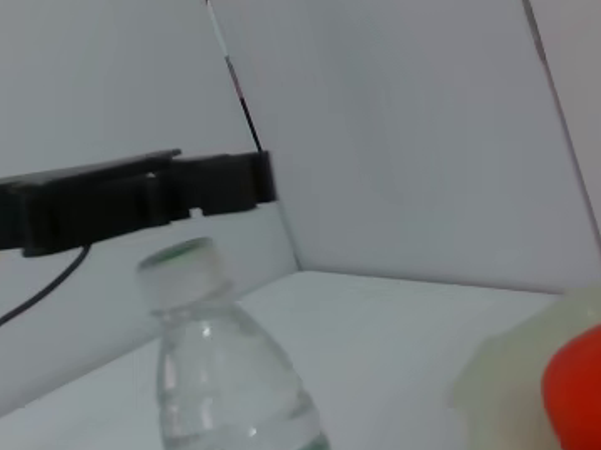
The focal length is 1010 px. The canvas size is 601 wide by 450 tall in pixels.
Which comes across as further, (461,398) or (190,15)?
(190,15)

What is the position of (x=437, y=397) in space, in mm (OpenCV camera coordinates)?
(85, 106, 641)

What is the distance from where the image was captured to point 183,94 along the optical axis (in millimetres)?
984

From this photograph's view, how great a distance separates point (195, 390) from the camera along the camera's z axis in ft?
1.240

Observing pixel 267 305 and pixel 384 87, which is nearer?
pixel 384 87

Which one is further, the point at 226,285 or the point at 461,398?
the point at 461,398

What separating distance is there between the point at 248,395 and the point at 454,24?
42.1cm

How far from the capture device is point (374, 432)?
622mm

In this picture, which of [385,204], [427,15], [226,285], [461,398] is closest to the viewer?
[226,285]

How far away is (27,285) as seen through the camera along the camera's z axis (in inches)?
36.14

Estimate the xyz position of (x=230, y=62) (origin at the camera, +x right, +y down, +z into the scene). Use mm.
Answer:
(-70, -163, 1004)

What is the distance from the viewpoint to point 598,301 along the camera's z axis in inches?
21.81

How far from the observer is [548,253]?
0.739m

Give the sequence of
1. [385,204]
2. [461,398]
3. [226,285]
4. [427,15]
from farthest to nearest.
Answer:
[385,204]
[427,15]
[461,398]
[226,285]

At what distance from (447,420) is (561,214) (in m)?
0.187

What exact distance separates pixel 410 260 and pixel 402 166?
90 mm

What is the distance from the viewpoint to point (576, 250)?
0.713 metres

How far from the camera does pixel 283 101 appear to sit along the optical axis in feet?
3.118

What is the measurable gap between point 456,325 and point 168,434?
400mm

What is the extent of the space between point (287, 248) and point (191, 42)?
0.234 metres

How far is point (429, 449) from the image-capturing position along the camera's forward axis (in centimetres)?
57.6

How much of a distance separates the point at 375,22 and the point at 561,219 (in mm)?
212

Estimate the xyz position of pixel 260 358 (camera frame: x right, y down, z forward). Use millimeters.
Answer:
(-15, 50, 385)
